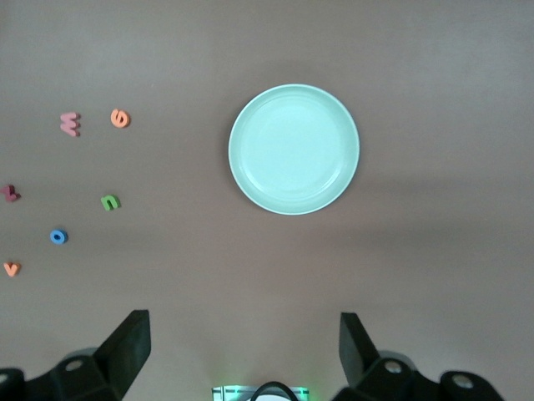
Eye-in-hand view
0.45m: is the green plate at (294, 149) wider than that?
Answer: No
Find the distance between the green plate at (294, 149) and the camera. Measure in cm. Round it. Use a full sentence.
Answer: Relative to the camera, the green plate at (294, 149) sits at a depth of 51cm.
